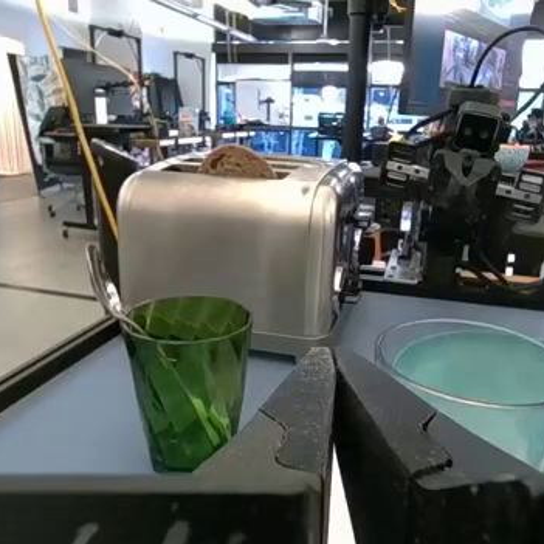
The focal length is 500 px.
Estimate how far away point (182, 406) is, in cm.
34.2
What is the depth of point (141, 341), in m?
0.328
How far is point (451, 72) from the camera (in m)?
1.145
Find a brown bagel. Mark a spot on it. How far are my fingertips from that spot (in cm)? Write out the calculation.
Where the fingertips would meet: pixel (342, 371), depth ≈ 11.0 cm
Brown bagel: pixel (237, 160), depth ≈ 54.0 cm
Ahead = object depth − fingertip depth = 54.0 − 11.0 = 43.0 cm
Right of the fingertips ≈ -7.2 cm
Down from the fingertips ≈ -15.1 cm
Straight-line distance = √(ahead² + right² + down²) = √(43.0² + (-7.2)² + (-15.1)²) = 46.1 cm
